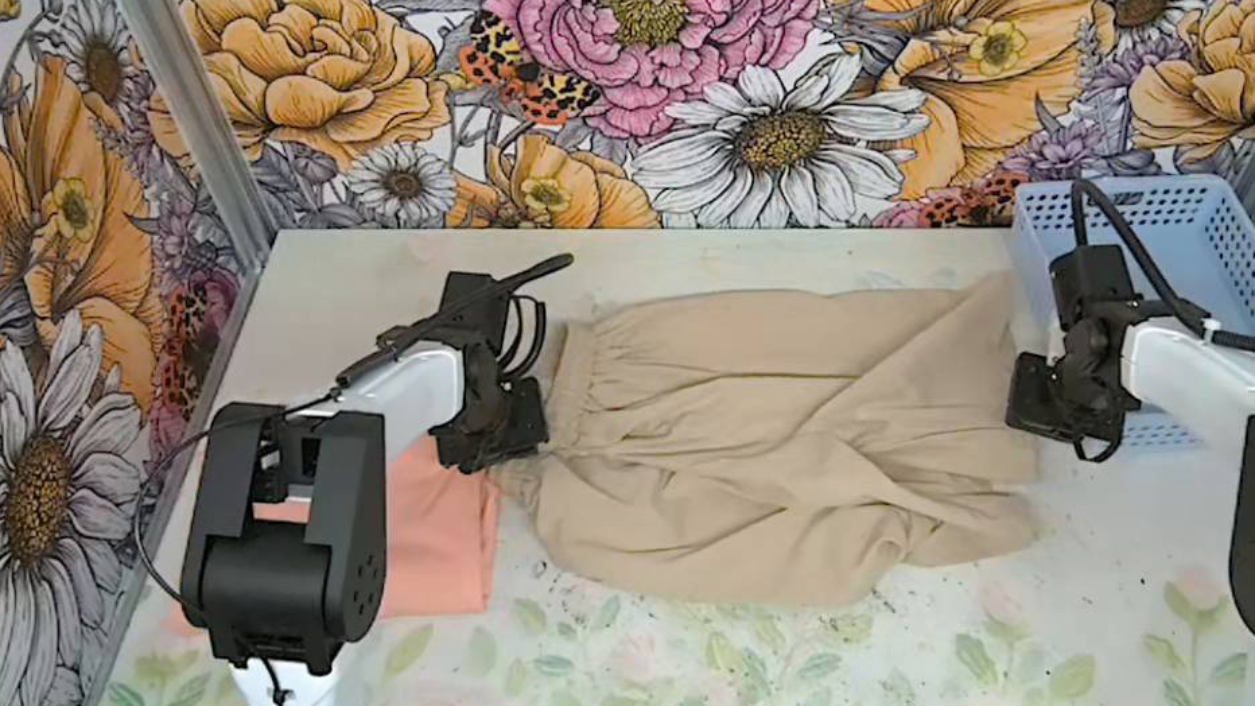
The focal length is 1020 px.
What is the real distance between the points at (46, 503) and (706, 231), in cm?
73.8
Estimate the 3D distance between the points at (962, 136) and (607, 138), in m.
0.406
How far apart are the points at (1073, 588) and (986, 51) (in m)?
0.553
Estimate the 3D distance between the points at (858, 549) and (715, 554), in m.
0.131
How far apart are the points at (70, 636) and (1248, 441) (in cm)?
95.8
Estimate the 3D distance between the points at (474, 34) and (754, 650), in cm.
67.5
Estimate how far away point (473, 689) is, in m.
0.892
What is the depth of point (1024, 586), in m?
0.953
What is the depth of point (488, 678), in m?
0.896
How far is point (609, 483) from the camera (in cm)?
97.5
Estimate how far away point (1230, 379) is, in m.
0.637
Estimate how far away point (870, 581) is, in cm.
94.4
